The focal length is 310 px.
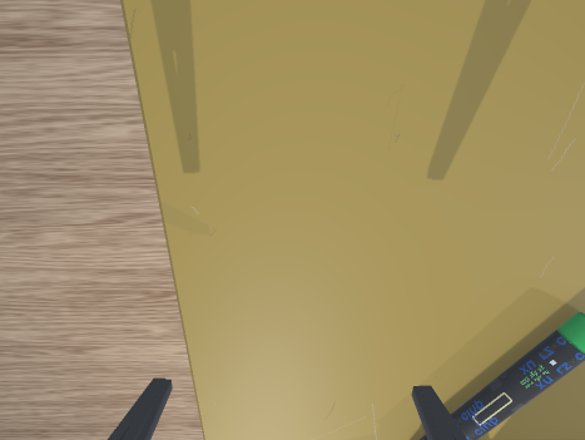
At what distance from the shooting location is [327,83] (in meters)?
0.114

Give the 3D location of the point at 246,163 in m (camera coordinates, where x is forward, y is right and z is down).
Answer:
(0.126, -0.019, -0.023)

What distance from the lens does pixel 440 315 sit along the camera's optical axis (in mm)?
152

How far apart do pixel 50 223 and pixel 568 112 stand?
1.073 m

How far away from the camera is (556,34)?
0.349ft

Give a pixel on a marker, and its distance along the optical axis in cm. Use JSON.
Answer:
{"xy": [528, 377], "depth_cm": 14.9}

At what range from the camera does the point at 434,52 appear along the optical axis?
0.358 ft

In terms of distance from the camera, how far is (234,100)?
117 mm

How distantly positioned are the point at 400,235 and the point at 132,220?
867 mm

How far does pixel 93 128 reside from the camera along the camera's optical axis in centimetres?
76.6

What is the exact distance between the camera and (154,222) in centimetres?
85.7

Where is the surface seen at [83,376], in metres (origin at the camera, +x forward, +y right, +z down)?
(1.079, -0.709, 0.530)

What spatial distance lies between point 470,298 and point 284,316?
8.8 cm

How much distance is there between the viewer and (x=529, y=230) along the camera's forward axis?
0.134 meters

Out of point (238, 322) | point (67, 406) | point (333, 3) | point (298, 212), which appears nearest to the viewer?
point (333, 3)

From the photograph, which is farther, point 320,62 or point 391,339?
point 391,339

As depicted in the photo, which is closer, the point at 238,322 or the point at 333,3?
the point at 333,3

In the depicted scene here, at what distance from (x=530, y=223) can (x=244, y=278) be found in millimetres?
127
